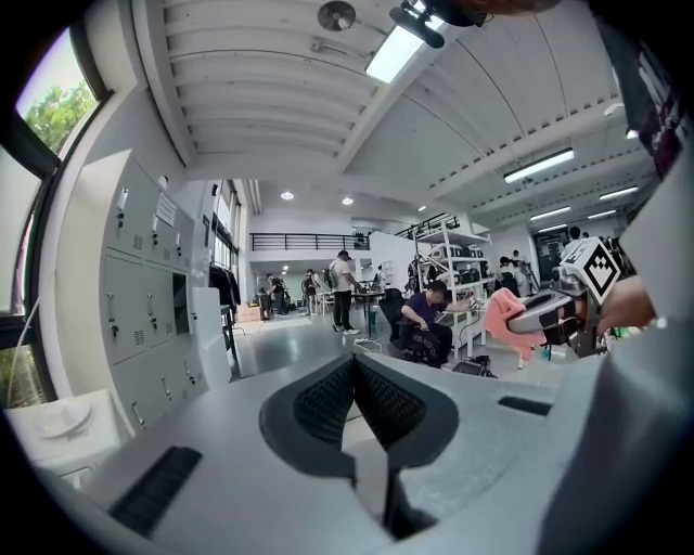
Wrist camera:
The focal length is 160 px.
The point at (386, 151) has a depth from the camera of 1.8 m.
A straight line from the point at (389, 190) to the point at (412, 139) would be 0.9 m long.
The camera is separated from the point at (389, 190) by 2.4 m.
The distance between the lens and the point at (412, 139) is 1.6 m.
Comparing the point at (419, 164) with the point at (291, 150), the object at greater depth is the point at (419, 164).
Seen from the camera, of the point at (468, 330) and the point at (463, 368) the further one is the point at (468, 330).
Measured in 3D, the distance from the point at (291, 150) to the point at (463, 368) is 3.3 m.
